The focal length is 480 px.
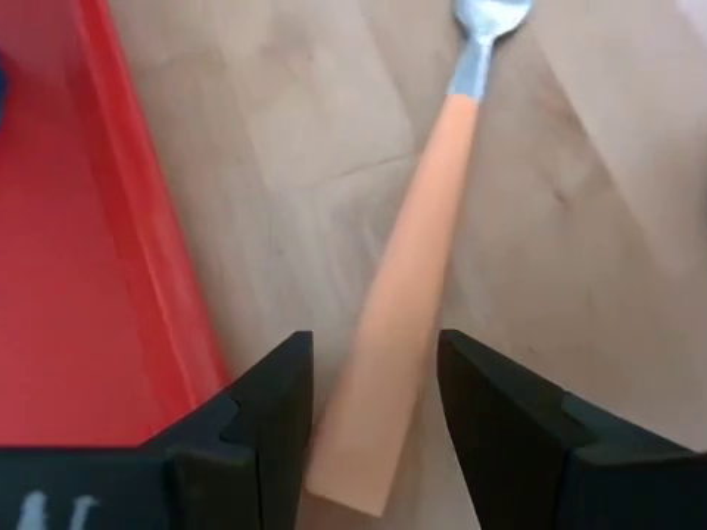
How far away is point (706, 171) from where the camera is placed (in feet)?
0.449

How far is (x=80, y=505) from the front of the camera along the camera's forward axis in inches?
1.37

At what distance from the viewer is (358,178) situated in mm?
134

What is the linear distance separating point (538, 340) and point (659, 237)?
4.5cm

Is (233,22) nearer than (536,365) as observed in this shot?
No

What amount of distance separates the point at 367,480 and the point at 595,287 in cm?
7.6

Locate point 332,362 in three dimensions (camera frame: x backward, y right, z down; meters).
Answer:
(-0.119, -0.006, 0.025)

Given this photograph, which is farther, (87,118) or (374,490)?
(87,118)

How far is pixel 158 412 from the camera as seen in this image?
114mm

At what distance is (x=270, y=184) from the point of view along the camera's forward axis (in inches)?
5.21

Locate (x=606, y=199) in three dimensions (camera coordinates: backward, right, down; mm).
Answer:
(-134, 69, -18)

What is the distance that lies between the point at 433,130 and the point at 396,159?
13mm

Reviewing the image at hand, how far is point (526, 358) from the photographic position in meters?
0.121

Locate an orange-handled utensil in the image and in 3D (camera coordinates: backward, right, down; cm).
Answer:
[407, 280], at (-11.7, 1.3, 0.4)

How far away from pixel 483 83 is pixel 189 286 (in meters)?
0.101

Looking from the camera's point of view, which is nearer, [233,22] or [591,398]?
[591,398]

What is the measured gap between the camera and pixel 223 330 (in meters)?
0.121

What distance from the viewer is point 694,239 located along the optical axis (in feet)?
0.429
